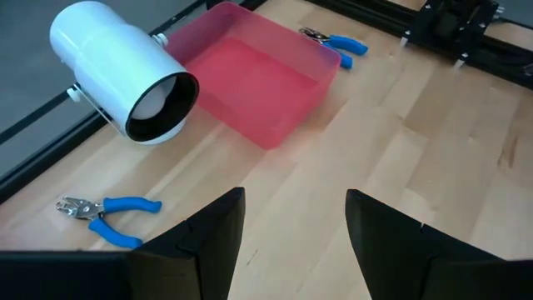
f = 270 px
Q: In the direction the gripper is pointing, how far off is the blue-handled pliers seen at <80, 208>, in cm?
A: 19.7
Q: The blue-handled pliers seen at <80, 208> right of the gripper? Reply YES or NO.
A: NO
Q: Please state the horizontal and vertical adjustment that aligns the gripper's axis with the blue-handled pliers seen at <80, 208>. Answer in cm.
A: left by 25.0, down by 12.7
